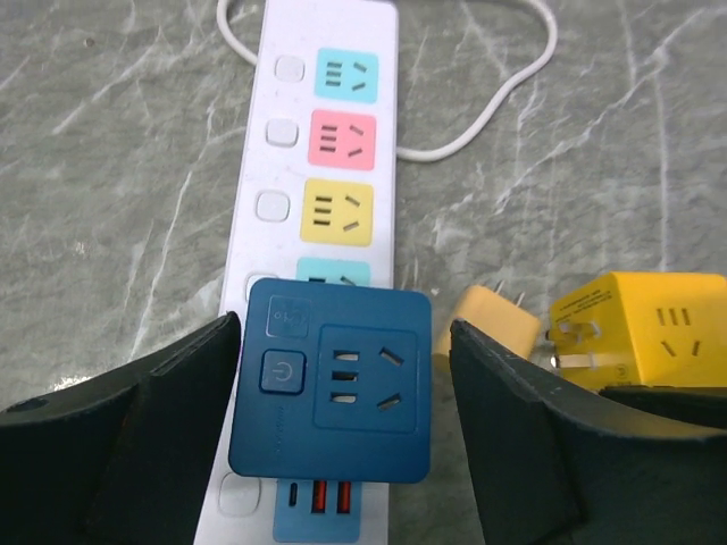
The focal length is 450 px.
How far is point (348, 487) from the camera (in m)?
0.179
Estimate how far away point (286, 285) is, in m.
0.142
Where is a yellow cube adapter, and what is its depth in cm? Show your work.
Position in the image: (632, 328)
Edge pixels: (637, 273), (637, 384)
Size in pixels = 384 − 273 = 111 px
True size ≈ 5.0 cm
Depth = focal length × true size ÷ size in pixels = 450 × 5.0 ÷ 111 = 20.3 cm
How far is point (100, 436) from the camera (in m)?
0.072
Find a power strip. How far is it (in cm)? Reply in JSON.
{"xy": [314, 204], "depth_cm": 21.7}
